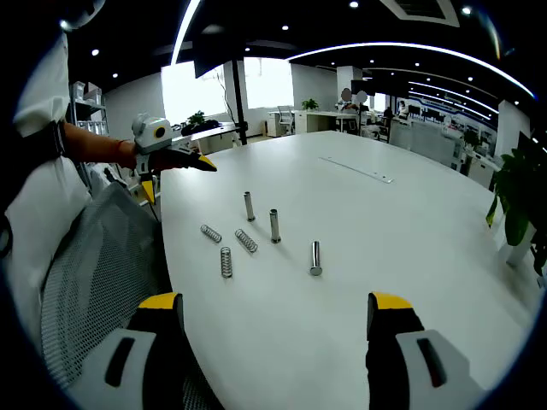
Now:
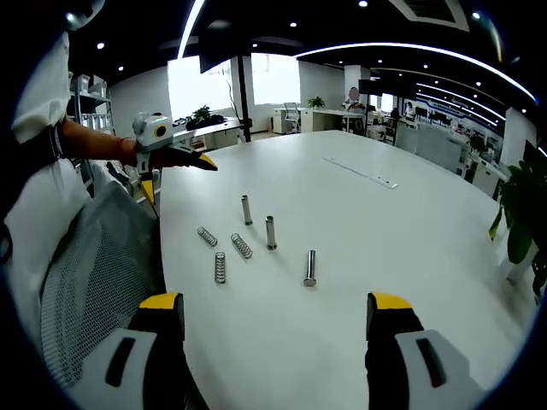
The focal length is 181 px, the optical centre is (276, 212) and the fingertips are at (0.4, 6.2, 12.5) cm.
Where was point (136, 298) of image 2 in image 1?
[140, 297]
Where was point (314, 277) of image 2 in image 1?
[319, 266]
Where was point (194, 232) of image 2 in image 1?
[197, 230]
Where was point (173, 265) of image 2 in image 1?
[178, 263]
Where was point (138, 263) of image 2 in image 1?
[140, 264]
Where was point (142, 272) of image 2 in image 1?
[144, 272]
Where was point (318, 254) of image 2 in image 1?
[322, 245]
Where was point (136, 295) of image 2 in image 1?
[140, 294]
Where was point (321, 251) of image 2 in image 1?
[324, 243]
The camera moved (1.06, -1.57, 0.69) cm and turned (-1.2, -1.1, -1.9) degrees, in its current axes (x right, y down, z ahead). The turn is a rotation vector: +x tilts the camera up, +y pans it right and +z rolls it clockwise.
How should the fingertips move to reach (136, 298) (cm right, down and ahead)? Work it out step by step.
Match in image 1: (140, 297)
Lens distortion: too large to triangulate
Depth ≈ 18.1 cm
Right of the camera ≈ -20.5 cm
Down from the camera ≈ 12.6 cm
From the fingertips = (right, down, depth) - fingertips = (-20.5, 12.6, 18.1) - (0.4, 6.2, 12.5) = (-20.9, 6.4, 5.6) cm
If I closed now, would that point be between the fingertips? no
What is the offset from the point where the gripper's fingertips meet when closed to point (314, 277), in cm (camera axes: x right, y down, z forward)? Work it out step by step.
Match in image 1: (319, 266)
Lens distortion: too large to triangulate
Depth ≈ 22.3 cm
Right of the camera ≈ 4.9 cm
Down from the camera ≈ 8.6 cm
From the fingertips = (right, down, depth) - fingertips = (4.9, 8.6, 22.3) - (0.4, 6.2, 12.5) = (4.5, 2.4, 9.8) cm
If I closed now, would that point be between the fingertips? no
